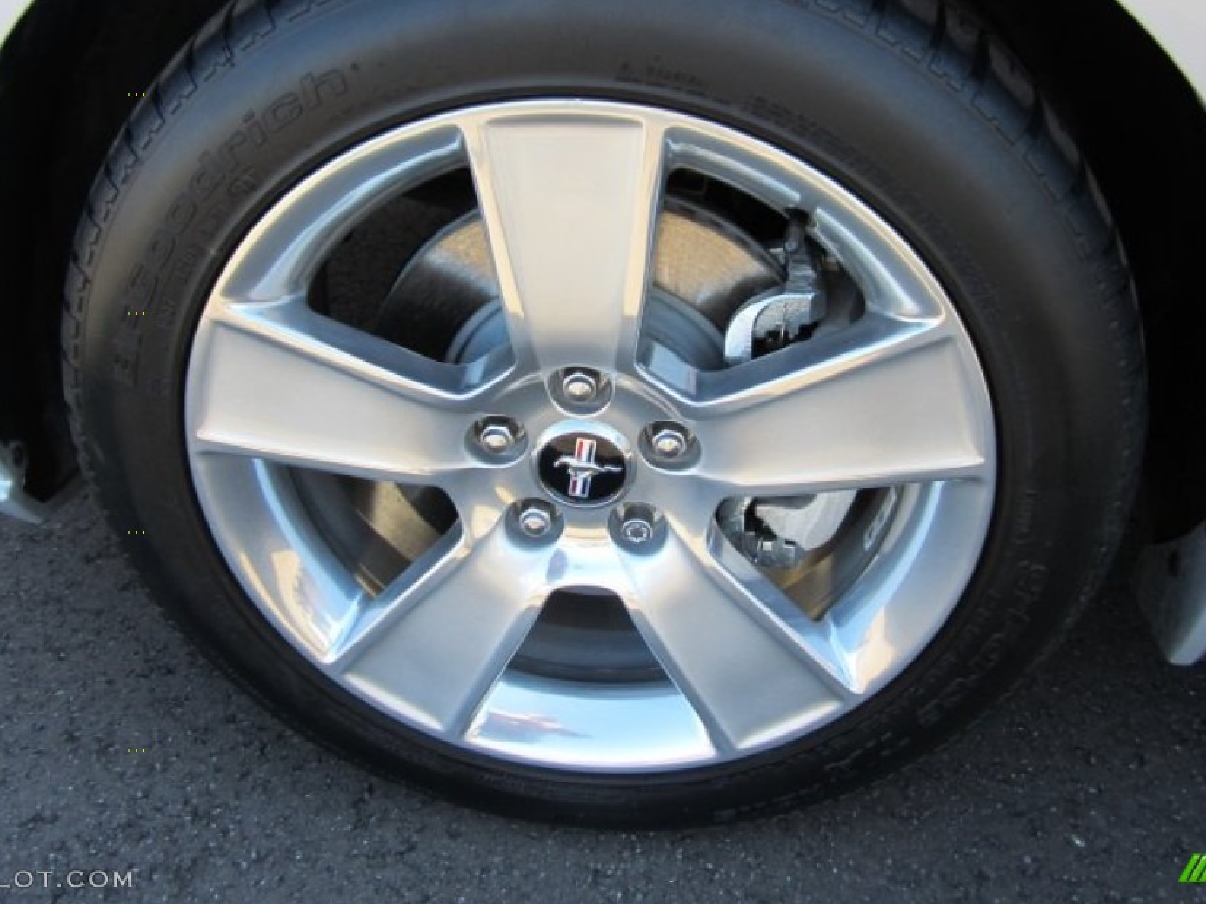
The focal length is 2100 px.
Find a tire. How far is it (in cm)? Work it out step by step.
Position in the image: (608, 349)
Edges: (79, 258), (1139, 445)
Apparent size = √((1139 - 79)² + (445 - 258)²) = 1076 px
True size ≈ 67.2 cm
Distance from the camera = focal length × true size / apparent size = 2100 × 67.2 / 1076 = 131.2 cm
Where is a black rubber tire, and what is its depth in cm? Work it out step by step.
Position in the image: (699, 56)
Edges: (108, 161), (1139, 347)
Apparent size = √((1139 - 108)² + (347 - 161)²) = 1048 px
True size ≈ 61.4 cm
Distance from the camera = focal length × true size / apparent size = 2100 × 61.4 / 1048 = 123.0 cm
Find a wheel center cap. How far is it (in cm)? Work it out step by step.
Position in the image: (582, 468)
Edges: (537, 458), (629, 476)
Apparent size = √((629 - 537)² + (476 - 458)²) = 94 px
True size ≈ 6.0 cm
Distance from the camera = focal length × true size / apparent size = 2100 × 6.0 / 94 = 134.0 cm
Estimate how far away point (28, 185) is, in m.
1.383
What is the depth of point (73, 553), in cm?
169.3
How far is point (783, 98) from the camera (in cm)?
120.2
